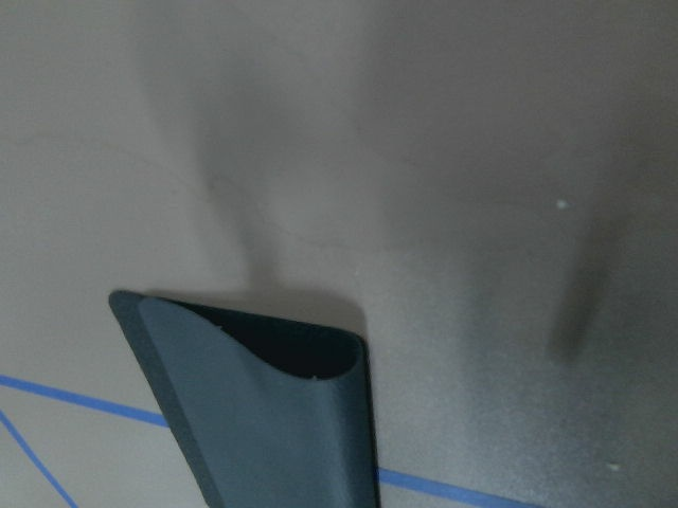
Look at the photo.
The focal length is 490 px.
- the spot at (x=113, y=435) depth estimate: 0.267 m
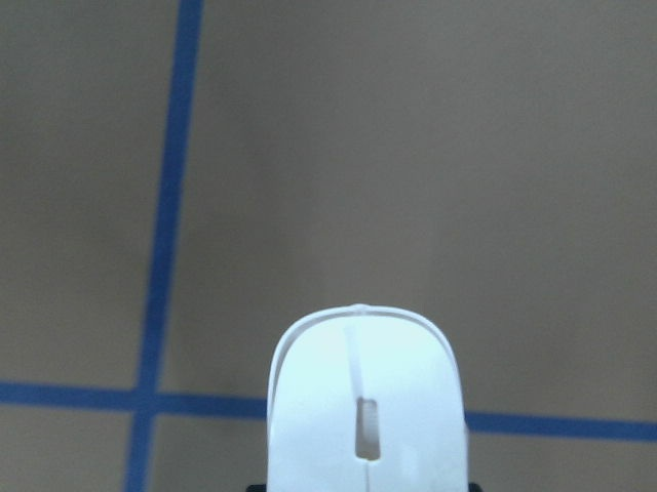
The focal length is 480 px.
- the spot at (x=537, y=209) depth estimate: 0.230 m
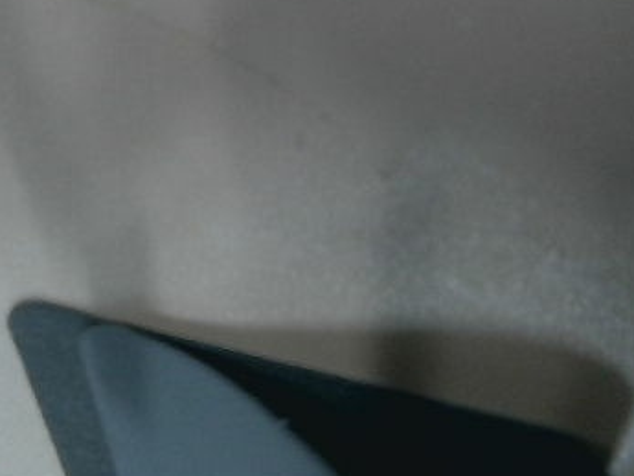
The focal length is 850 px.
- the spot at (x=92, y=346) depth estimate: 0.152 m
